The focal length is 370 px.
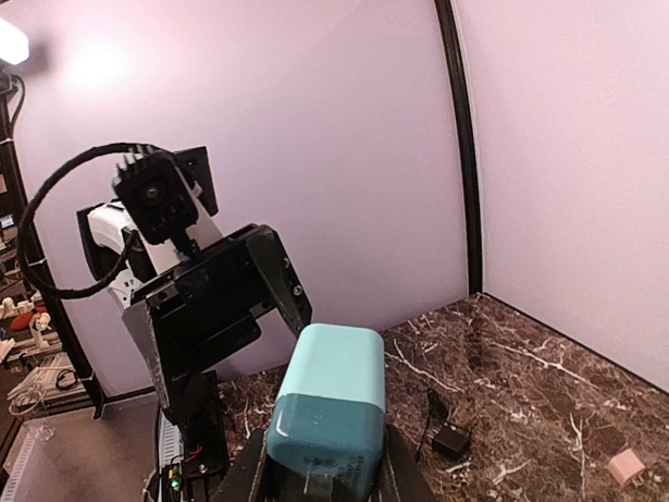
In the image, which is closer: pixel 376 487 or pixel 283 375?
pixel 376 487

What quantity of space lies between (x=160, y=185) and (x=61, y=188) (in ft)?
1.978

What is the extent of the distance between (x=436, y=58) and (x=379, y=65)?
0.169 m

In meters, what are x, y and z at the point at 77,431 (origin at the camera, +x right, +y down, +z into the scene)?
(-0.550, 0.390, 0.605)

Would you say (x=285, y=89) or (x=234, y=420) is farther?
(x=285, y=89)

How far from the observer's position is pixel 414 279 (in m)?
0.934

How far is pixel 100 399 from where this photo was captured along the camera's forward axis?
2.264ft

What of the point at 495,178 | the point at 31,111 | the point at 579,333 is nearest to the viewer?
the point at 31,111

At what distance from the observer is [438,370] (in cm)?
69.0

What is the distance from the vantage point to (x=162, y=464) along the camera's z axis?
530 millimetres

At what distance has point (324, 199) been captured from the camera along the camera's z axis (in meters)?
0.795

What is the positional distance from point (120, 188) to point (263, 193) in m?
0.579

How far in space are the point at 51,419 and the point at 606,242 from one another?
4.098ft

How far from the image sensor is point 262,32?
2.160 feet

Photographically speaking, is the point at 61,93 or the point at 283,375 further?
the point at 283,375

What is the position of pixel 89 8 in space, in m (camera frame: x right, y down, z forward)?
(-0.475, -0.480, 0.513)

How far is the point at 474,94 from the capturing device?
0.819m

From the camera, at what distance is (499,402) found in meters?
0.569

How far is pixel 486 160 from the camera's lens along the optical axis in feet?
2.813

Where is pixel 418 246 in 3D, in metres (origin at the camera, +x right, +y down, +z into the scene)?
(0.209, -0.011, 0.915)

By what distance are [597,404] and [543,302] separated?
320mm

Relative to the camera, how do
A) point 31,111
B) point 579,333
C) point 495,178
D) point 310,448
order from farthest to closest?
point 495,178, point 579,333, point 31,111, point 310,448

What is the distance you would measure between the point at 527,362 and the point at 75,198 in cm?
94.4
